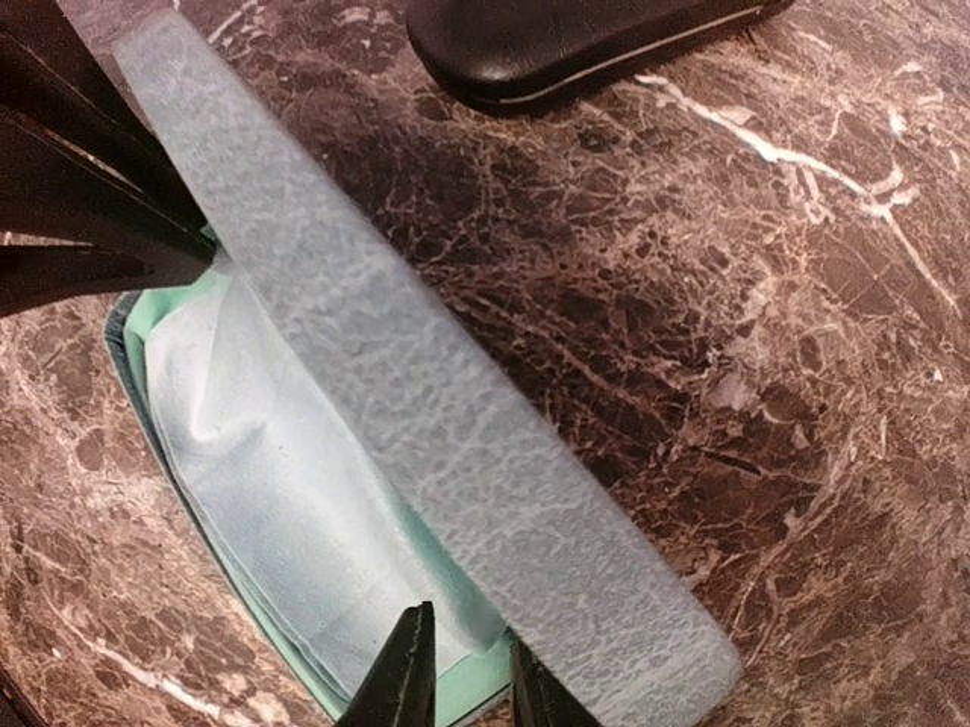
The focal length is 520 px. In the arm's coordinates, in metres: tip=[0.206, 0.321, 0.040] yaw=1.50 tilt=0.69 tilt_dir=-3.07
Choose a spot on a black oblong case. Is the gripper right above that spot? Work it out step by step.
Black oblong case: pixel (500, 53)
Where the gripper would land: (484, 601)
Gap right in the image ≈ 0.008 m
Gap up in the image ≈ 0.146 m
Image right, in the arm's axes = (cos(yaw), sin(yaw)) = (cos(1.50), sin(1.50)) = (0.071, 0.997)
Image up, in the arm's axes = (-sin(yaw), cos(yaw)) = (-0.997, 0.071)
Move = gap right · image right + gap up · image up = 0.008 · (0.071, 0.997) + 0.146 · (-0.997, 0.071) = (-0.145, 0.018) m
New position = tip + move = (0.206, 0.321) + (-0.145, 0.018) = (0.061, 0.339) m
Length of the move = √((-0.145)² + 0.018²) = 0.146 m
Lined up (within 0.02 m)? 0.146 ≥ 0.02, so no
